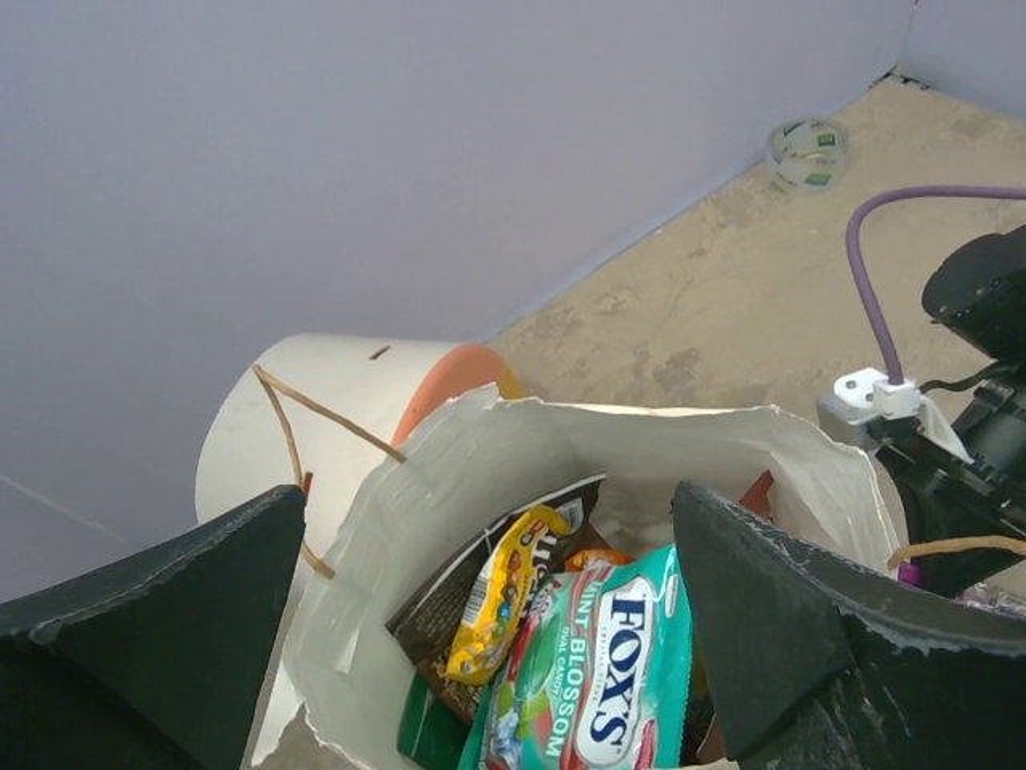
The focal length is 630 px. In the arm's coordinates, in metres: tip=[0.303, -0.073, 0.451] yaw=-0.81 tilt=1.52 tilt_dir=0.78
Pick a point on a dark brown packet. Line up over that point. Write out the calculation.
Dark brown packet: pixel (446, 597)
Where the gripper would land: (621, 703)
Offset right in the picture ≈ -0.099 m
Offset up in the picture ≈ 0.065 m
Picture right, in the arm's axes = (cos(yaw), sin(yaw)) = (cos(-0.81), sin(-0.81)) = (0.689, -0.724)
Picture up, in the arm's axes = (-sin(yaw), cos(yaw)) = (0.724, 0.689)
Move = offset right × picture right + offset up × picture up = -0.099 × (0.689, -0.724) + 0.065 × (0.724, 0.689) = (-0.021, 0.116) m
Target = tip + move = (0.303, -0.073) + (-0.021, 0.116) = (0.282, 0.043) m
Length of the move = √((-0.021)² + 0.116²) = 0.118 m
Lined up already (within 0.02 m)? 0.118 ≥ 0.02, so no
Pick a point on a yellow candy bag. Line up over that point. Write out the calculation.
Yellow candy bag: pixel (507, 594)
Where the gripper would land: (621, 703)
Offset right in the picture ≈ -0.065 m
Offset up in the picture ≈ 0.069 m
Picture right, in the arm's axes = (cos(yaw), sin(yaw)) = (cos(-0.81), sin(-0.81)) = (0.689, -0.724)
Picture up, in the arm's axes = (-sin(yaw), cos(yaw)) = (0.724, 0.689)
Move = offset right × picture right + offset up × picture up = -0.065 × (0.689, -0.724) + 0.069 × (0.724, 0.689) = (0.005, 0.095) m
Target = tip + move = (0.303, -0.073) + (0.005, 0.095) = (0.308, 0.022) m
Length of the move = √(0.005² + 0.095²) = 0.095 m
Lined up already (within 0.02 m)? 0.095 ≥ 0.02, so no
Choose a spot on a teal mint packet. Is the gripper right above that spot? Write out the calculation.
Teal mint packet: pixel (601, 674)
Where the gripper would land: (621, 703)
Offset right in the picture ≈ -0.010 m
Offset up in the picture ≈ 0.016 m
Picture right, in the arm's axes = (cos(yaw), sin(yaw)) = (cos(-0.81), sin(-0.81)) = (0.689, -0.724)
Picture up, in the arm's axes = (-sin(yaw), cos(yaw)) = (0.724, 0.689)
Move = offset right × picture right + offset up × picture up = -0.010 × (0.689, -0.724) + 0.016 × (0.724, 0.689) = (0.005, 0.018) m
Target = tip + move = (0.303, -0.073) + (0.005, 0.018) = (0.308, -0.055) m
Length of the move = √(0.005² + 0.018²) = 0.019 m
Lined up (within 0.02 m)? 0.019 < 0.02, so yes
